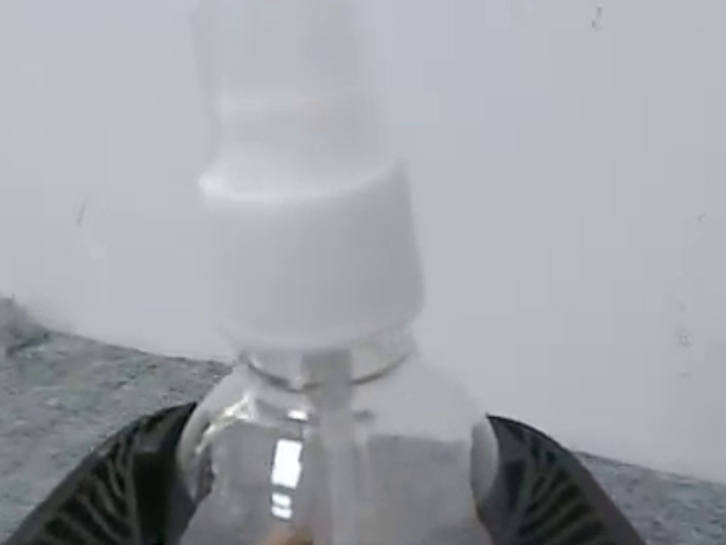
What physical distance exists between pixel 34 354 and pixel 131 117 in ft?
0.344

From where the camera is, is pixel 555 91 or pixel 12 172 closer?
pixel 555 91

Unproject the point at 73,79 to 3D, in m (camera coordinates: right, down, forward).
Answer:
(-0.109, -0.073, 0.337)

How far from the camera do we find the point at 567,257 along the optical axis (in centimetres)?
26.7

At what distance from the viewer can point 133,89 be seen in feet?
1.066

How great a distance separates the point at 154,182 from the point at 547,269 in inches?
5.99

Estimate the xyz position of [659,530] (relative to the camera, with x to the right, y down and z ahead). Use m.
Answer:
(0.081, 0.070, 0.245)

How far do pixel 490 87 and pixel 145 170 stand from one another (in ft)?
0.466

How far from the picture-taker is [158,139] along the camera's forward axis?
32.7 cm

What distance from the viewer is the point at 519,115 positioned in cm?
25.9

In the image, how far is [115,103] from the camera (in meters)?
0.331

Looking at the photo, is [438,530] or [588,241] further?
[588,241]

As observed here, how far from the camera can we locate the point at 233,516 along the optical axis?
4.14 inches

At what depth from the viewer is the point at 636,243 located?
256mm

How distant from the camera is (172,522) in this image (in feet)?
0.347

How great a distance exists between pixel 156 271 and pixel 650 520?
201 mm

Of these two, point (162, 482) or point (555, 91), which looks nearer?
point (162, 482)

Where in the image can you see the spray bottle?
(377, 506)
